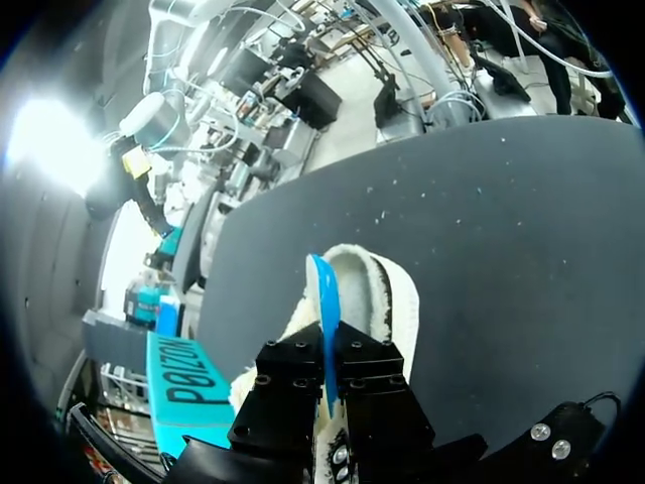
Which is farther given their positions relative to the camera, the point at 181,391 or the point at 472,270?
the point at 181,391

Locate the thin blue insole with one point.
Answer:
[325, 314]

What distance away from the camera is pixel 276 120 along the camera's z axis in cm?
211.7

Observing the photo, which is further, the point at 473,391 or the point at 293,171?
the point at 293,171

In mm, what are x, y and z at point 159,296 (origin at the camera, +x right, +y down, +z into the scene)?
(-1402, 405, 1324)

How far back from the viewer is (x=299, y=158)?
1.80 meters

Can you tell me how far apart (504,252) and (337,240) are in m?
0.17

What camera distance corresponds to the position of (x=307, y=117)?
6.145ft

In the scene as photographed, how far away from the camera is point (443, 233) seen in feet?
0.51

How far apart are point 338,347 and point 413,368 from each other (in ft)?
0.30

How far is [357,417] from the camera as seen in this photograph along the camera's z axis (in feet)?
0.17

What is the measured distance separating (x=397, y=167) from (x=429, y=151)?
40mm

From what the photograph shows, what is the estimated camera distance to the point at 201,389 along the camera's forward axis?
0.807 feet

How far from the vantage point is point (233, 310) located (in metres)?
0.37

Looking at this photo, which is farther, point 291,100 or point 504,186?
point 291,100

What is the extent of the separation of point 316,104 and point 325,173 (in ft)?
6.34

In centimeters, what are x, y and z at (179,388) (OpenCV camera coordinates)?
(-23.4, 22.1, 21.7)

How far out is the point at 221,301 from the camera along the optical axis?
42.5 centimetres
